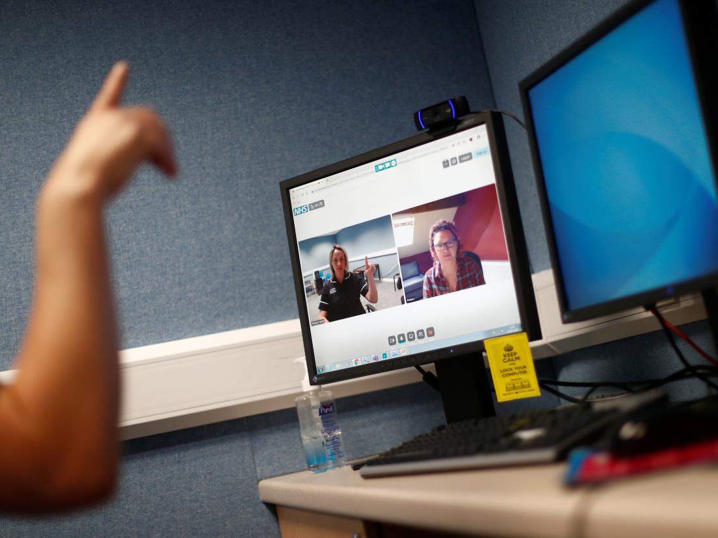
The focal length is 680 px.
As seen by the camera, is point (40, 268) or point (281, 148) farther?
point (281, 148)

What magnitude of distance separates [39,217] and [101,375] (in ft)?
0.48

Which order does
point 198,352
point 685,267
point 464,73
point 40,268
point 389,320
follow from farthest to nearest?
point 464,73, point 198,352, point 389,320, point 685,267, point 40,268

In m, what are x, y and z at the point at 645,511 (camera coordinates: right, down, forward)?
(0.18, 0.15, 0.43)

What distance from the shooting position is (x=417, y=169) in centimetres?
127

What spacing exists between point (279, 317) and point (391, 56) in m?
0.77

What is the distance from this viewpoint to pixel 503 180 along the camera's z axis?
1.17 metres

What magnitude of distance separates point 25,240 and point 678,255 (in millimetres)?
1417

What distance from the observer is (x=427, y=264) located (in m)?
1.24

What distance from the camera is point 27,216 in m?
1.61

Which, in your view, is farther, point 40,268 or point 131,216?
point 131,216

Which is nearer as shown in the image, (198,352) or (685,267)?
(685,267)

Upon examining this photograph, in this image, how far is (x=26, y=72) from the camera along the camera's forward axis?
1.66 metres

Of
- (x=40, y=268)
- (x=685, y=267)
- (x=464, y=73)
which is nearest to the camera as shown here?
(x=40, y=268)

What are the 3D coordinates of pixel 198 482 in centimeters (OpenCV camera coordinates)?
(-37, 49, 157)

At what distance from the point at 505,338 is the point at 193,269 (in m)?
0.84

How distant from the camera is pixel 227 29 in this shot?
69.9 inches

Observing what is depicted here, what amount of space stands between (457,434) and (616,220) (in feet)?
1.17

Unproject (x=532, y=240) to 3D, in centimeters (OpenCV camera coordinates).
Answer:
(45, -7, 175)

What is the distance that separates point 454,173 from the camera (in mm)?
1228

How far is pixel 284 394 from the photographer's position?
62.3 inches

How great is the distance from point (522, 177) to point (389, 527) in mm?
1133

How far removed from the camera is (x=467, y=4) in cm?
191
